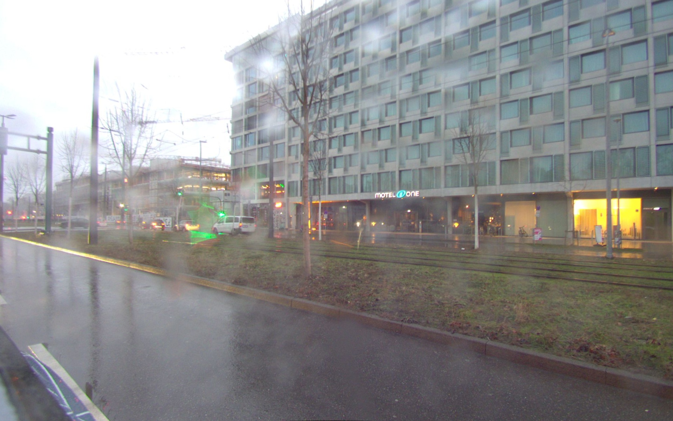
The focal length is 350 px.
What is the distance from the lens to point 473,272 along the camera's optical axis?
27.6 feet

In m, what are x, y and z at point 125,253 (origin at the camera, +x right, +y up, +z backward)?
(-7.65, -1.60, -13.00)

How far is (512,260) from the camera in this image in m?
11.1

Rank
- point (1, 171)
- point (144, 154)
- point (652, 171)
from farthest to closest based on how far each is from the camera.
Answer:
point (1, 171) > point (652, 171) > point (144, 154)

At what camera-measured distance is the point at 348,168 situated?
47459mm

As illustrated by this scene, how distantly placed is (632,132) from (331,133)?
31.9 metres

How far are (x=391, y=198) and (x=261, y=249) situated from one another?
2983 centimetres

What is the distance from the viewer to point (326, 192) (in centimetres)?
4975

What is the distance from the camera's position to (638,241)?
95.7ft

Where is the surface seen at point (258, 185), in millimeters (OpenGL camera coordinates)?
(-13283, 4297, -64272)

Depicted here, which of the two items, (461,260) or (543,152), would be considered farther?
(543,152)

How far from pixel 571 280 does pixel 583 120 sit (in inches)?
1205

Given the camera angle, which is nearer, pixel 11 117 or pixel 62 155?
pixel 62 155

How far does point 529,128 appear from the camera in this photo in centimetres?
3338

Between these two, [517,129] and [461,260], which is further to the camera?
[517,129]

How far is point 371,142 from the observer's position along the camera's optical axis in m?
45.2

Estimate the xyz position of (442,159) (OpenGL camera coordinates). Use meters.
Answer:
(12.28, 5.41, -38.65)

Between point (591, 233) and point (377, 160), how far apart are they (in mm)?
23391

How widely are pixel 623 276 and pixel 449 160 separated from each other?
104 feet

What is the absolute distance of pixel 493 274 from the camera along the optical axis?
8077 millimetres

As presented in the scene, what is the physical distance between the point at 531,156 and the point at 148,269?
3417 centimetres

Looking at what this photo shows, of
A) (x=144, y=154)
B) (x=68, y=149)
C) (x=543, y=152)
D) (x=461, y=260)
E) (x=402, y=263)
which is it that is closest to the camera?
(x=402, y=263)

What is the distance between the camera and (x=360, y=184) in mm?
46323
